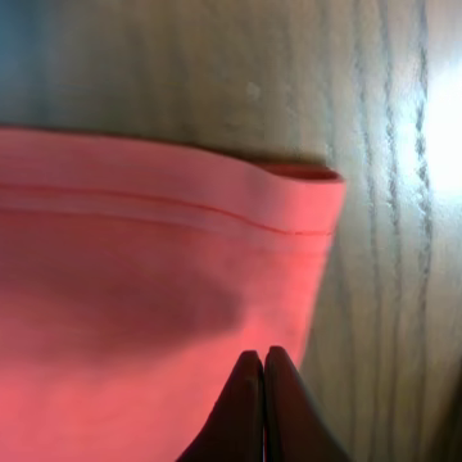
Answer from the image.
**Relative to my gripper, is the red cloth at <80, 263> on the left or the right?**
Left, I think.

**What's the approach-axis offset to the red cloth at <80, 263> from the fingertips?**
Still 1.9 centimeters.

